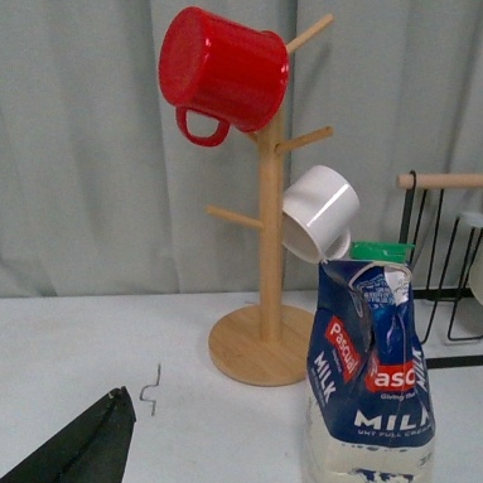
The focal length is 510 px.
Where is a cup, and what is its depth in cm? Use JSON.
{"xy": [223, 71], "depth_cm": 33.5}
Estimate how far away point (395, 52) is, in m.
0.454
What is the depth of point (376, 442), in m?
0.275
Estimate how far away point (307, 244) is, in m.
0.472
